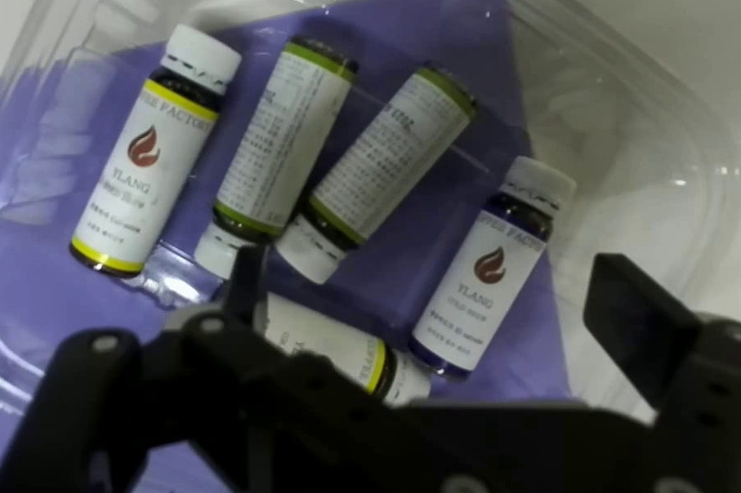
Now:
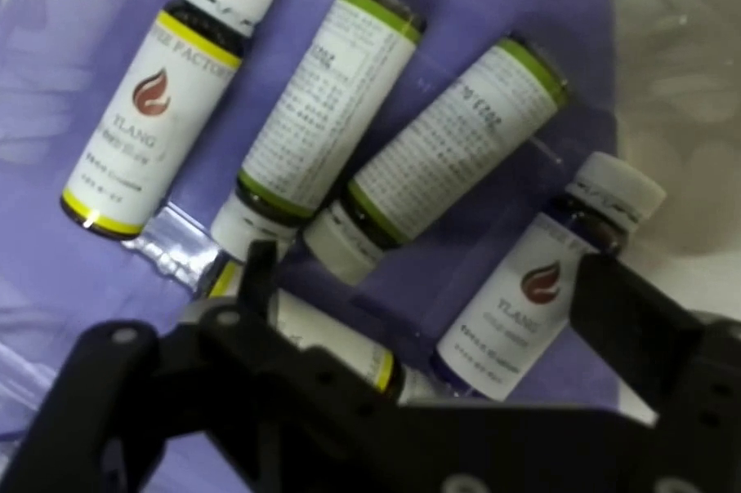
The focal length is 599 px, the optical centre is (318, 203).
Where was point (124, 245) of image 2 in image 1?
[129, 284]
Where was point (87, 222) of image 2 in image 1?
[97, 265]
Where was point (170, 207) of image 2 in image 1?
[165, 246]
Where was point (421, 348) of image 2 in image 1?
[400, 335]
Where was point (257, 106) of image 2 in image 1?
[235, 151]
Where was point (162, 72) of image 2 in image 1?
[151, 129]
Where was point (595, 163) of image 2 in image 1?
[518, 166]
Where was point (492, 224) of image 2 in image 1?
[442, 226]
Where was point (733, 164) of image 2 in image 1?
[623, 152]
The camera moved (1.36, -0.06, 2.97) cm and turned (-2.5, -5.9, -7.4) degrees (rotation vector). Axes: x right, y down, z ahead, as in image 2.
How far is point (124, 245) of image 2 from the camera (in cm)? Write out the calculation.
Match in image 1: (129, 284)
Lens distortion: small
With the camera's turn undone = (129, 284) rotated by (2.5, 5.9, 7.4) degrees = (189, 235)
Parallax in x = 189 - 124 = 65 px
Pixels from centre = 189 - 318 = -129 px
Depth = (focal length * move right - pixels from centre * move ahead) / parallax = (599 * 1.36 - (-129) * 2.97) / 65 = (814.64 - (-383.13)) / 65 = 1197.77 / 65 = 18.4 cm
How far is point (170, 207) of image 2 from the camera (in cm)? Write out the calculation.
Match in image 1: (165, 246)
Lens distortion: small
With the camera's turn undone = (165, 246) rotated by (2.5, 5.9, 7.4) degrees = (227, 204)
Parallax in x = 227 - 170 = 57 px
Pixels from centre = 227 - 318 = -91 px
Depth = (focal length * move right - pixels from centre * move ahead) / parallax = (599 * 1.36 - (-91) * 2.97) / 57 = (814.64 - (-270.27)) / 57 = 1084.91 / 57 = 19.0 cm
